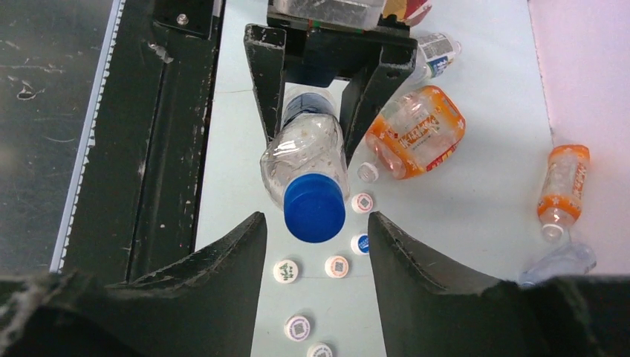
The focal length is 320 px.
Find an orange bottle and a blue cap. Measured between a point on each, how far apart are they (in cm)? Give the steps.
Orange bottle: pixel (570, 156), depth ≈ 62.3 cm
Blue cap: pixel (313, 196), depth ≈ 14.6 cm
Offset in the image plane ≈ 50.2 cm
Depth offset = 62.3 - 14.6 = 47.7 cm
Distance = sqrt(offset in the image plane^2 + depth offset^2) = sqrt(50.2^2 + 47.7^2) = 69.2 cm
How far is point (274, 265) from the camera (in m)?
0.404
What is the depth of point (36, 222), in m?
0.323
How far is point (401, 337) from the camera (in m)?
0.082
